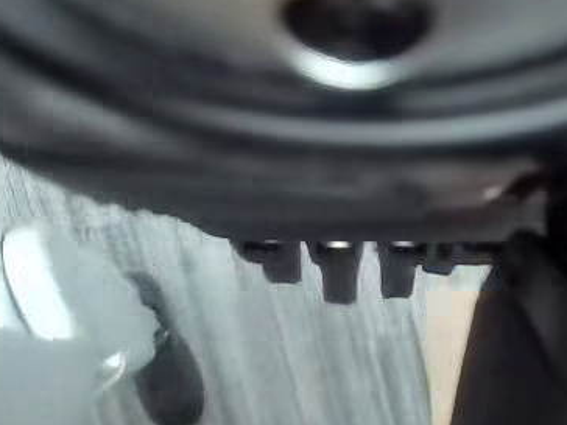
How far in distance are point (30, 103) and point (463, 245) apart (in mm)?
64

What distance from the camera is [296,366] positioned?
0.610m

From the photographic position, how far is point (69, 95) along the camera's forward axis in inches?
2.15

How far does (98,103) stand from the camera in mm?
54

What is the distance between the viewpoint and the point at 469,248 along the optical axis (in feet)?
0.257

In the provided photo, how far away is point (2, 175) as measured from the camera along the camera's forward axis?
0.578 metres

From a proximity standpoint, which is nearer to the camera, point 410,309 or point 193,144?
point 193,144

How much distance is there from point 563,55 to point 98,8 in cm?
4.8

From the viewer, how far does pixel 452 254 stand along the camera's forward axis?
9.1 centimetres

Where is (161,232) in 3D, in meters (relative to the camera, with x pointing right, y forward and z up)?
(-0.142, 0.593, -0.028)

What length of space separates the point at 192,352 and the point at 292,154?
578 millimetres

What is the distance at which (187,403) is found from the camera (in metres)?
0.582

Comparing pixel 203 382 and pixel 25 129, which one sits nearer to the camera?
pixel 25 129

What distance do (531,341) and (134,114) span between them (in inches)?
1.80

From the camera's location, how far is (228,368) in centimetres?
59.5

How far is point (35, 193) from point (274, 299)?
286 mm

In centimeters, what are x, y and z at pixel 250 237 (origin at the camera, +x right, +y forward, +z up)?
(-0.6, 8.2, -0.5)

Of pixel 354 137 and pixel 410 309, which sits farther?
pixel 410 309

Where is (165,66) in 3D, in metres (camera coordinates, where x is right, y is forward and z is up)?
(-0.011, 0.053, 0.014)

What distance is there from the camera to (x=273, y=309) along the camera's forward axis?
609 mm
